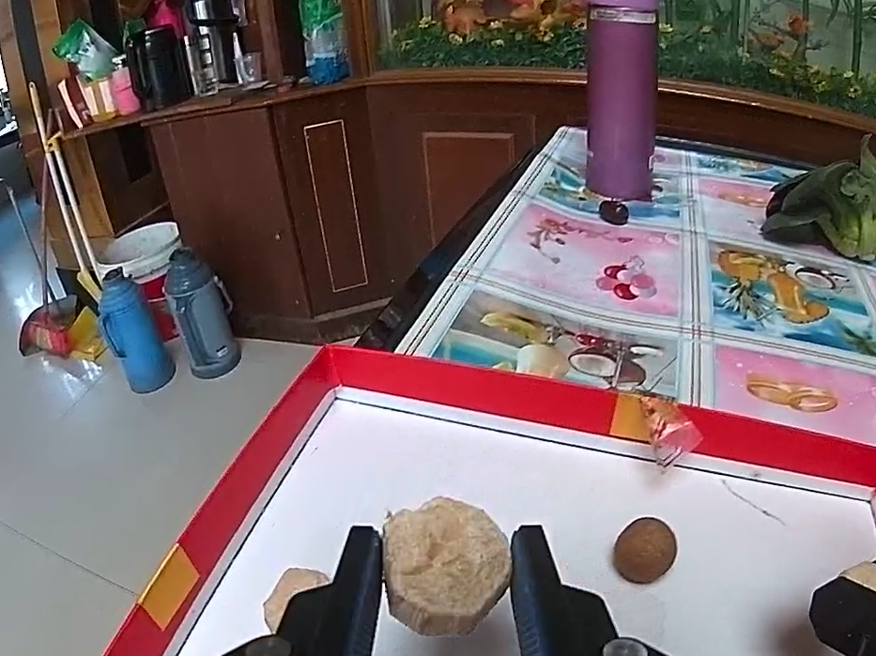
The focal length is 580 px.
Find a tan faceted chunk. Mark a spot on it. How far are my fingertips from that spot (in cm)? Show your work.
Where the fingertips would meet: at (440, 550), depth ≈ 13.1 cm
Tan faceted chunk: at (445, 550), depth ≈ 11.3 cm
Forward = object depth − fingertip depth = 11.3 − 13.1 = -1.8 cm
Right of the fingertips ≈ 0.1 cm
Down from the fingertips ≈ -0.5 cm
Distance = √(forward² + right² + down²) = √((-1.8)² + 0.1² + (-0.5)²) = 1.9 cm
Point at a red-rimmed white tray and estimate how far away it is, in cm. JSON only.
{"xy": [768, 508], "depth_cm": 20.5}
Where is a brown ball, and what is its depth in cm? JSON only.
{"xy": [648, 545], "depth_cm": 17.3}
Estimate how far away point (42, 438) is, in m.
1.398
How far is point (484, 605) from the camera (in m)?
0.109
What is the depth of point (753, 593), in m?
0.176
